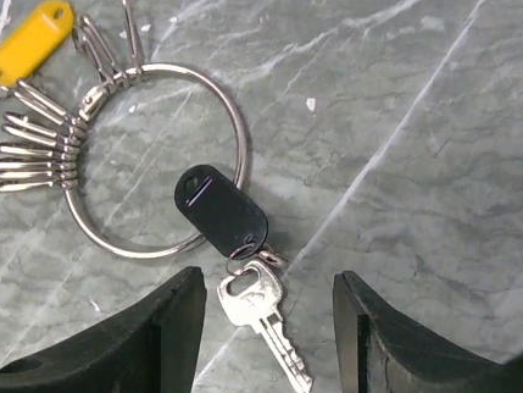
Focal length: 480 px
(1) If we only count the gripper's forward direction, how far is the small black-headed key at (217, 208) from the fingertips?
Solution: The small black-headed key at (217, 208): 37 millimeters.
(2) How far is the yellow-headed key at (46, 28) beyond where the jaws currently end, along the gripper axis?
Solution: About 123 millimeters along the axis.
(3) How far is the small black-headed key at (217, 208) displaced sideways from the gripper fingers?
Solution: 23 millimeters to the left or so.
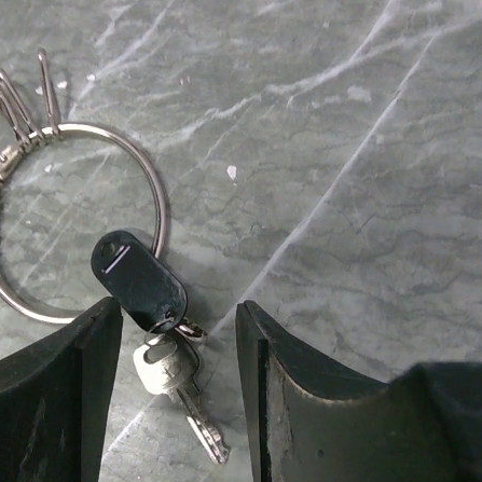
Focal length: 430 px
(4) If we only count the gripper's forward direction, how far is the small black-headed key at (125, 266) from the fingertips?
Solution: The small black-headed key at (125, 266): 17 millimeters.
(5) How far is the small silvery key at (166, 361) displaced sideways from the gripper fingers?
Solution: 8 millimeters to the left or so.
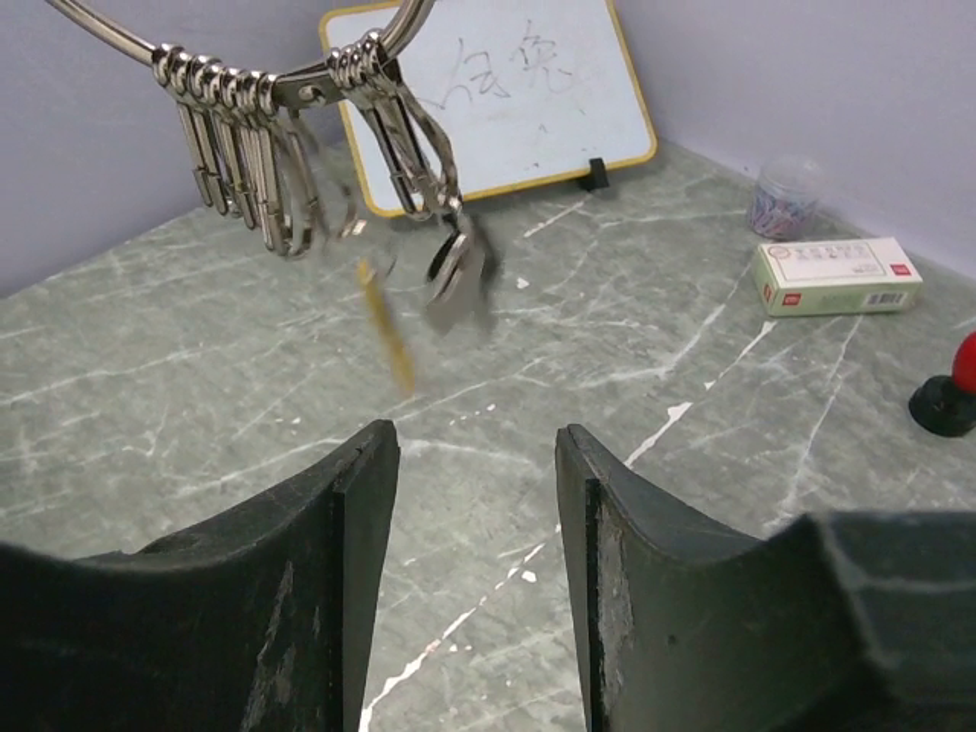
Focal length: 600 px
(6) If we only count the gripper's forward direction, how far is the red-topped black knob at (943, 403) from the fingertips?
Solution: The red-topped black knob at (943, 403): 154 millimeters.
(7) How far is the red-topped black knob at (943, 403) displaced sideways from the gripper fingers?
Solution: 305 millimeters to the right or so.
